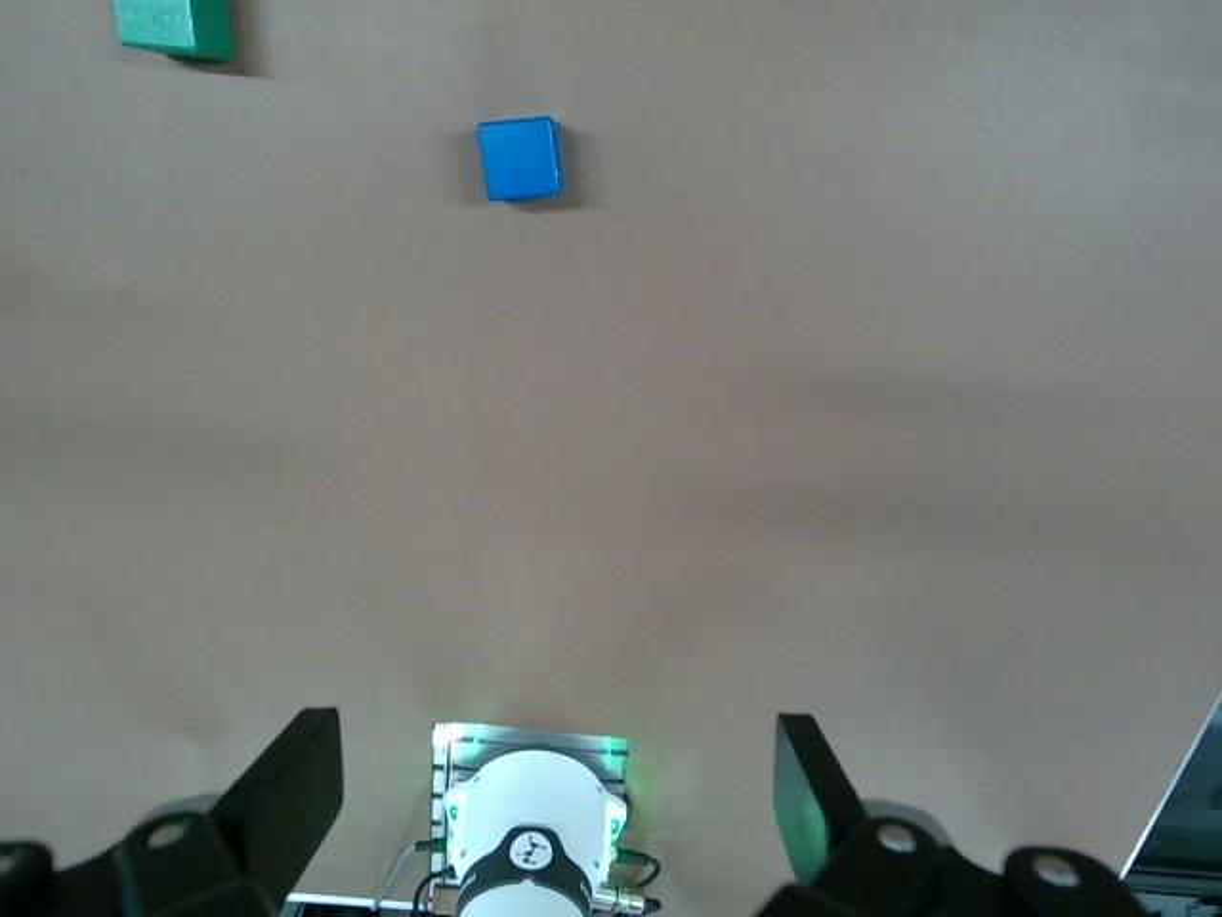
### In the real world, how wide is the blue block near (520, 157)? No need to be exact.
0.06 m

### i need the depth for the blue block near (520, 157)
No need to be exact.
The depth is 0.49 m.

